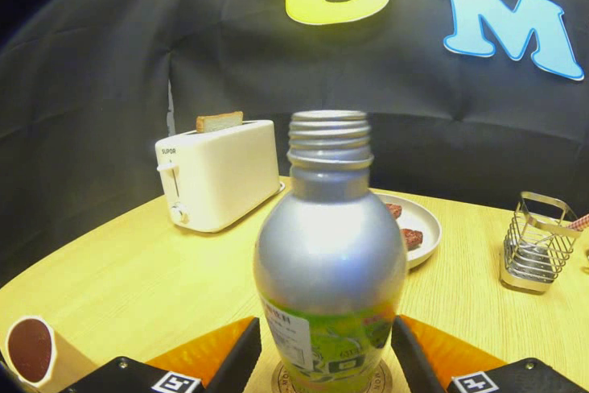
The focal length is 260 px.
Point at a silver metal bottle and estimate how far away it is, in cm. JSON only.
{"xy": [330, 256], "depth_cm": 8.2}
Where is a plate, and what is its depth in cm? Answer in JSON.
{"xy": [425, 225], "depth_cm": 35.0}
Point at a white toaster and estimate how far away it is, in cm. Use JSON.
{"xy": [219, 175], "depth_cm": 37.5}
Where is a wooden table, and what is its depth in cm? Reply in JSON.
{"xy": [145, 273], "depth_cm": 30.2}
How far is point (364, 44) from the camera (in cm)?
43.8
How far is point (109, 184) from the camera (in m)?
0.660
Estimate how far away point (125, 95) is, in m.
0.599
